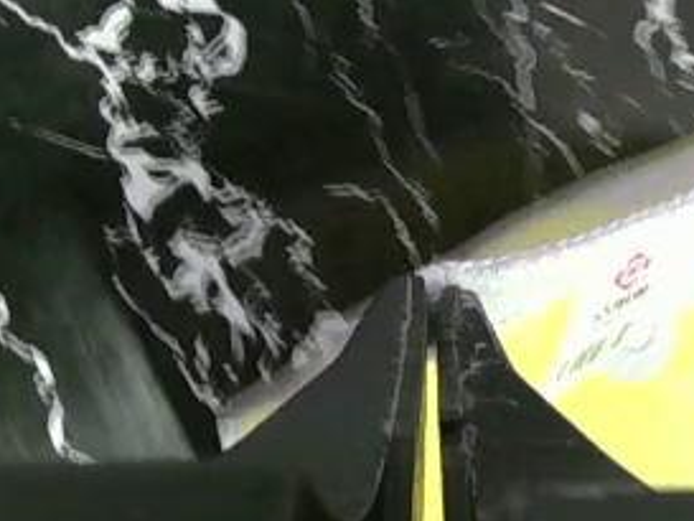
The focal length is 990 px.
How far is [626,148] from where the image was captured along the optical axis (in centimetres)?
39.7

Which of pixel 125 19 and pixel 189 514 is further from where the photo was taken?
pixel 125 19

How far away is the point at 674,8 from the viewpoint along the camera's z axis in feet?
1.32

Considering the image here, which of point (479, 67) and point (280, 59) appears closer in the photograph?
point (280, 59)

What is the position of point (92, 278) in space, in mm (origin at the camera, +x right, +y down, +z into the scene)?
(-81, 5, 332)

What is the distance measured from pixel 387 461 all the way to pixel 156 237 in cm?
26.3

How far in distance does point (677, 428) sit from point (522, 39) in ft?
0.56

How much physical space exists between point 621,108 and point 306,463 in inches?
13.42

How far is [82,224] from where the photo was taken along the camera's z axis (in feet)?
1.08

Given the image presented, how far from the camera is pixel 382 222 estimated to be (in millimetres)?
363

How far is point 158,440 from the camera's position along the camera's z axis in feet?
1.12

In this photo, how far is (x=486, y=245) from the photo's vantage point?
1.231 ft

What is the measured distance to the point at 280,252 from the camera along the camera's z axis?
0.35 meters

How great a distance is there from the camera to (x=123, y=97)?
33.3 cm

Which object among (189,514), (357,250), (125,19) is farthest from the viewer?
(357,250)

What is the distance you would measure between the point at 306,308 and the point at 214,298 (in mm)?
32

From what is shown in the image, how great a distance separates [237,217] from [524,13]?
0.14m

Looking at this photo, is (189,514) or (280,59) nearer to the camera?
(189,514)

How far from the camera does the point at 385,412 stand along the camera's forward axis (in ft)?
0.31

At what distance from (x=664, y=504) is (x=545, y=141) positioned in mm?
361

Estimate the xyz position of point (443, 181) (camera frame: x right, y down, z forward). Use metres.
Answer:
(0.037, -0.030, 0.371)

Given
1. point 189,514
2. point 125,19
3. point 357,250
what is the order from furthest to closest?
point 357,250 > point 125,19 > point 189,514

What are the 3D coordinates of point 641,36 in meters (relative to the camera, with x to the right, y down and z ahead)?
(0.123, -0.093, 0.397)
